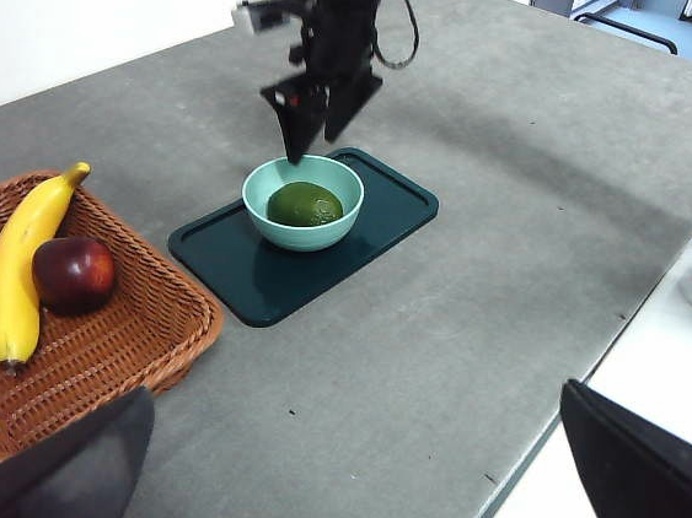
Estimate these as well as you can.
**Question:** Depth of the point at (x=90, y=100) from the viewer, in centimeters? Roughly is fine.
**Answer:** Approx. 79 cm

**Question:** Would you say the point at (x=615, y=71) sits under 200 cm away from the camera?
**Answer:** Yes

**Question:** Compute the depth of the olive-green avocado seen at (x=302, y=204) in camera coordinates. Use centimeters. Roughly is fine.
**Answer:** Approx. 56 cm

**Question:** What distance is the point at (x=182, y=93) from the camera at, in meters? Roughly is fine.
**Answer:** Approx. 0.81 m

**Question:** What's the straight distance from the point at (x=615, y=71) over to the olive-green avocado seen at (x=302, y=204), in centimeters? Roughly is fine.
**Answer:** Approx. 63 cm

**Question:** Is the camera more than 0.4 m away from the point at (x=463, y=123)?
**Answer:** Yes

